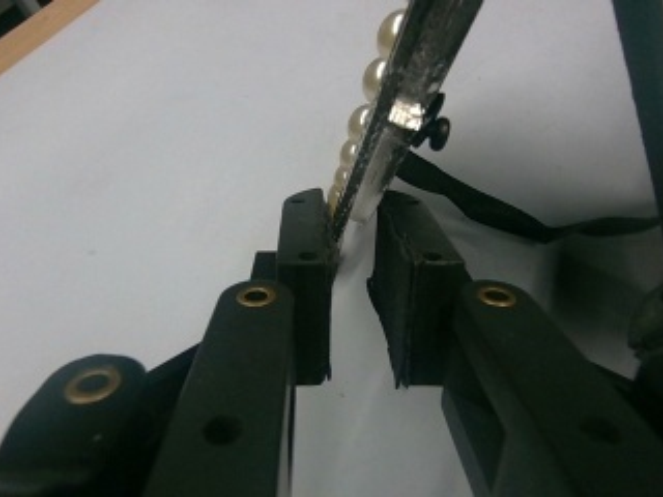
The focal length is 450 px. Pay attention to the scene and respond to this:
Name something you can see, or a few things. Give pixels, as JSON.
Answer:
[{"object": "black cord", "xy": [494, 212]}]

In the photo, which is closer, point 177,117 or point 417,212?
point 417,212

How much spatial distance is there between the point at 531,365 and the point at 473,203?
0.371ft

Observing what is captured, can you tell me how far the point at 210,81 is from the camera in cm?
24.1

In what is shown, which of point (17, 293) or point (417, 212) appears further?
point (17, 293)

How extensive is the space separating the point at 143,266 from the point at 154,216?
2.5 centimetres

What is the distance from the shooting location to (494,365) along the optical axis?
64 mm

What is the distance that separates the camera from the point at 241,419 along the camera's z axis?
0.170ft

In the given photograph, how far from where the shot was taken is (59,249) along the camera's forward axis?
18.5cm

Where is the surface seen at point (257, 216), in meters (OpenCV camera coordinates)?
(-0.029, -0.013, 0.179)

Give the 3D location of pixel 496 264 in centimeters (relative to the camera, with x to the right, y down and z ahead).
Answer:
(5.5, 0.5, 15.1)

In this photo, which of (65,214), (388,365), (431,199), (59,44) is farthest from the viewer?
(59,44)

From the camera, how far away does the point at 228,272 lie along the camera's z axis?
0.17 meters

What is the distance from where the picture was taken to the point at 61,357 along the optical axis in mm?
155

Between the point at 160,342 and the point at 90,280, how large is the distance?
1.78 inches

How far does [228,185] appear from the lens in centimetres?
19.2

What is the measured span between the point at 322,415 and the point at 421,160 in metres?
0.10

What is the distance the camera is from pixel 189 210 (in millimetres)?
187
